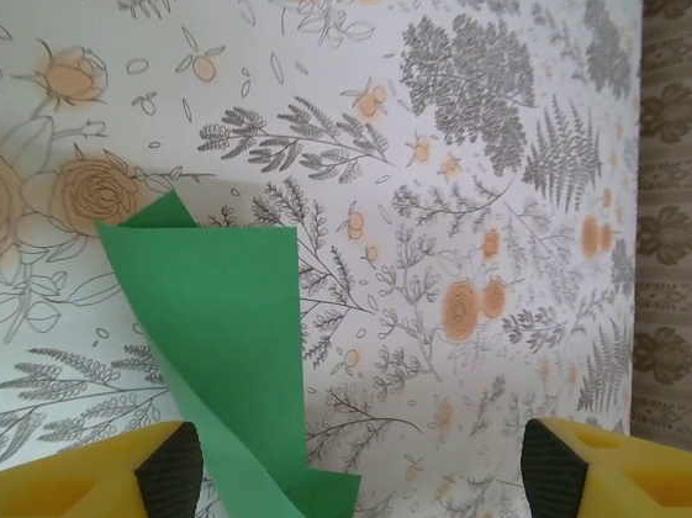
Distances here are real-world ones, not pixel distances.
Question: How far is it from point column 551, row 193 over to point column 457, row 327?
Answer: Approximately 16.4 cm.

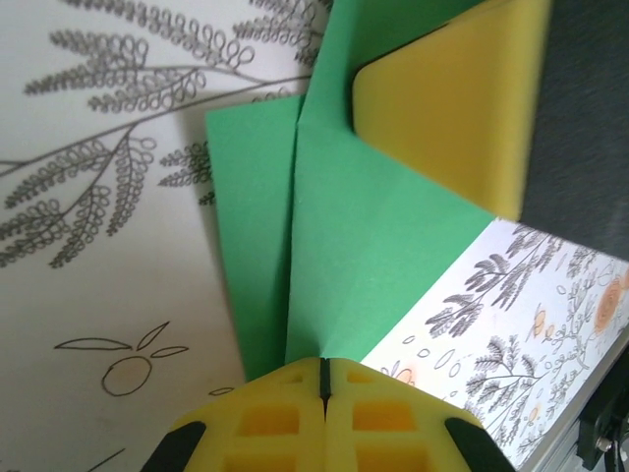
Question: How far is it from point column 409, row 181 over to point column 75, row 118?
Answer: Approximately 7.6 cm.

